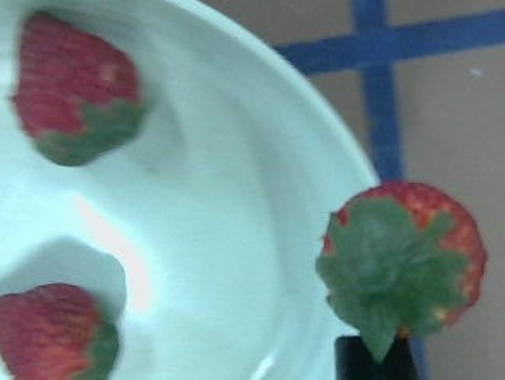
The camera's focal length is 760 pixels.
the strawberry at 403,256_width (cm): 3.2
